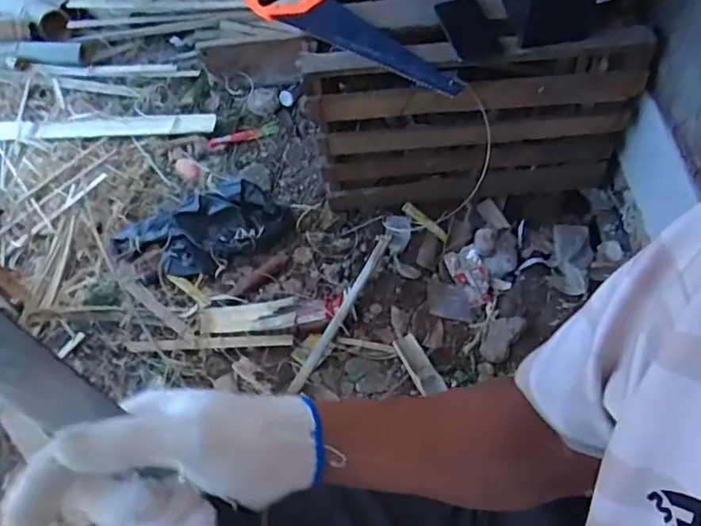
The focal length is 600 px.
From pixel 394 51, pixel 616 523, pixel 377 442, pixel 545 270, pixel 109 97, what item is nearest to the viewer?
pixel 616 523

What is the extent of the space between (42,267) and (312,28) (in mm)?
741

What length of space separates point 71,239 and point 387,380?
731 mm

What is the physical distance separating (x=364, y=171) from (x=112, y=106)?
28.07 inches

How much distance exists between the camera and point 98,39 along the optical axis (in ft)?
5.254

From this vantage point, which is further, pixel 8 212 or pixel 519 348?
pixel 8 212

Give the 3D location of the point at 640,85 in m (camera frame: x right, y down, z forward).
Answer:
(0.490, -0.299, 1.014)

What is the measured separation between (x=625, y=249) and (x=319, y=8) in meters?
0.744

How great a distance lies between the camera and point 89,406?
324 millimetres

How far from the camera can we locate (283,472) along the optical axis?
0.355 metres

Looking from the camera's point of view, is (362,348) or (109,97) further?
(109,97)

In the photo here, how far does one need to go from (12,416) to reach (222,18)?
1035 millimetres

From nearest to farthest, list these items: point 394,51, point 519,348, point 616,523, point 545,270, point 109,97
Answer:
1. point 616,523
2. point 394,51
3. point 519,348
4. point 545,270
5. point 109,97

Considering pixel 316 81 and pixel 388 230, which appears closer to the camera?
pixel 316 81

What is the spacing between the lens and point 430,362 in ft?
3.588

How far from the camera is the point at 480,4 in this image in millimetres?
1042

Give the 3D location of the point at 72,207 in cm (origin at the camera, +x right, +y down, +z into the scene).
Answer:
(-60.4, -12.0, 130.3)

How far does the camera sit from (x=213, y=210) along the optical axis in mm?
1202

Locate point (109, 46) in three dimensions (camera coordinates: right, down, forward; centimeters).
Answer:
(-64.8, -58.4, 161.5)

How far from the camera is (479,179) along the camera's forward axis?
46.66 inches

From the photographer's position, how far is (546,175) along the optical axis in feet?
3.905

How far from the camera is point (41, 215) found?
4.254 feet

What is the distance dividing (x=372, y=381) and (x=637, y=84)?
68.4 cm
